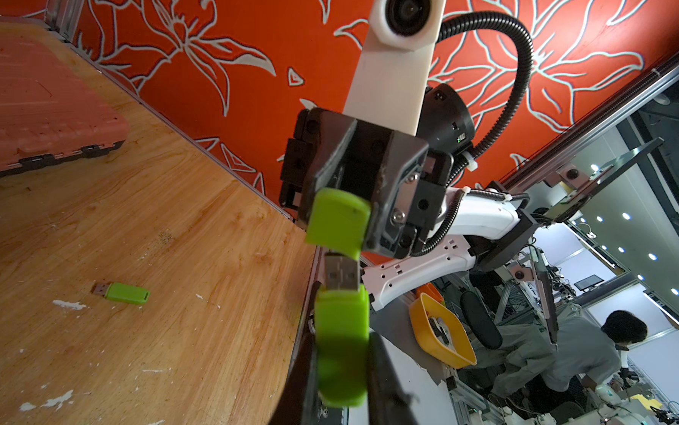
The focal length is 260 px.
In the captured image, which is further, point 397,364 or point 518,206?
point 397,364

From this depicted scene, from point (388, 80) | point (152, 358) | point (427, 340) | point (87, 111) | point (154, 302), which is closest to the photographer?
point (388, 80)

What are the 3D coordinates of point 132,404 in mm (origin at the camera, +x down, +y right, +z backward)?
(195, -225, -290)

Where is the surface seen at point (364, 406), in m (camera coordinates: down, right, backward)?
(0.343, 0.048, -0.498)

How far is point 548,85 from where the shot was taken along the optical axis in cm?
56.4

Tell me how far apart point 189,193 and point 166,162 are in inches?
3.05

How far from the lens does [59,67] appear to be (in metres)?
0.40

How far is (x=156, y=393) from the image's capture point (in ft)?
1.01

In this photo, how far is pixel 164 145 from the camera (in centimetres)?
53.6

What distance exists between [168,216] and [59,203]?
0.424 ft

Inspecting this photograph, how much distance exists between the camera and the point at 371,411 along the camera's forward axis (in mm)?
76

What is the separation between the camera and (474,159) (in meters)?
0.24

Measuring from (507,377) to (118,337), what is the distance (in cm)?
287.1

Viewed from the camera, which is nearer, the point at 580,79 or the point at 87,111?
the point at 87,111

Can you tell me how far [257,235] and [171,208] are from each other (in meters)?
0.17

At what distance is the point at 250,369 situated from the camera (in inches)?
15.57

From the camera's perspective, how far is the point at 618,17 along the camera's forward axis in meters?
0.49

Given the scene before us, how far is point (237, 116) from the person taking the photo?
646 mm

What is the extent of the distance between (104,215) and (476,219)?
537 millimetres

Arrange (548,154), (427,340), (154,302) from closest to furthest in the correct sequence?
1. (154,302)
2. (548,154)
3. (427,340)

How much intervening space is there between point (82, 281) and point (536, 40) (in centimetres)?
87.3

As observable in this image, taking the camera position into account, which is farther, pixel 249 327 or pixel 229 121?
pixel 229 121

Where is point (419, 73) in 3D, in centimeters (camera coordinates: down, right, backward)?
(-8.1, 5.0, -15.5)
